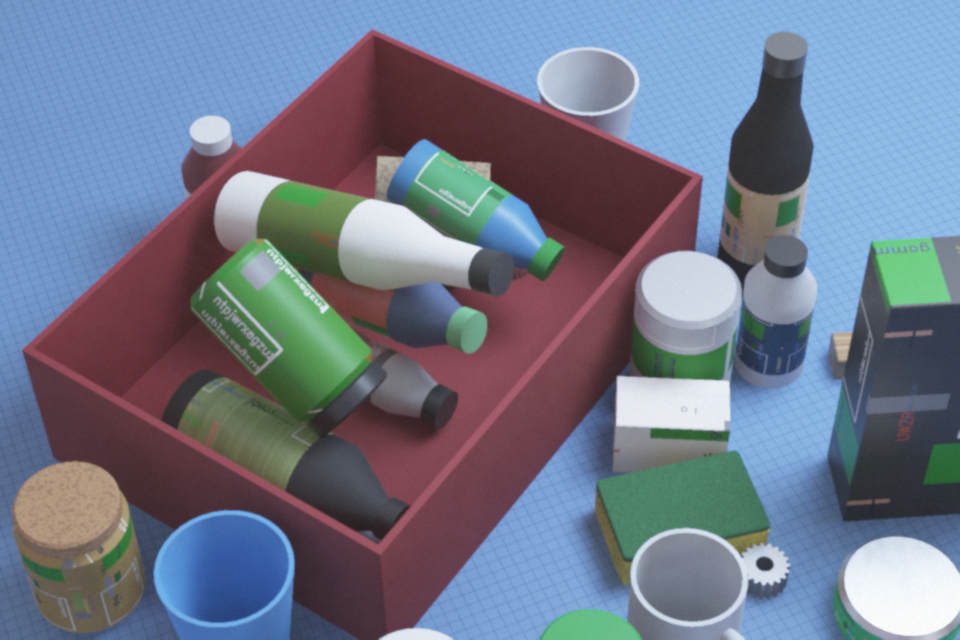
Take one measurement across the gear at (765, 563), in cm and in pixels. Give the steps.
Real size ≈ 3.8 cm
Endpoints: (762, 543), (770, 597)
Apparent size = sqrt((770 - 762)^2 + (597 - 543)^2) = 55 px
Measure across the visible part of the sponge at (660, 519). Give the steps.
Real size ≈ 11.0 cm
Endpoints: (603, 534), (758, 496)
Apparent size = sqrt((758 - 603)^2 + (534 - 496)^2) = 160 px
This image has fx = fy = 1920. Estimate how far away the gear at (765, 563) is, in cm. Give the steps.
Distance = focal length * real size / apparent size = 1920 * 3.8 / 55 = 132.7 cm
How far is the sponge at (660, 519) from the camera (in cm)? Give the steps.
Distance = focal length * real size / apparent size = 1920 * 11.0 / 160 = 132.0 cm
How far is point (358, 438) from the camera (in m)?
1.391
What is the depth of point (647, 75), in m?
1.653
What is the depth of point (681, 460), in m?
1.357
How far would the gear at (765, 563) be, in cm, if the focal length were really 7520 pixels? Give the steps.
Distance = focal length * real size / apparent size = 7520 * 3.8 / 55 = 519.6 cm
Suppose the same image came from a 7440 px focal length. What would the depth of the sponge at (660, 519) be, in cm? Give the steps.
Distance = focal length * real size / apparent size = 7440 * 11.0 / 160 = 511.5 cm
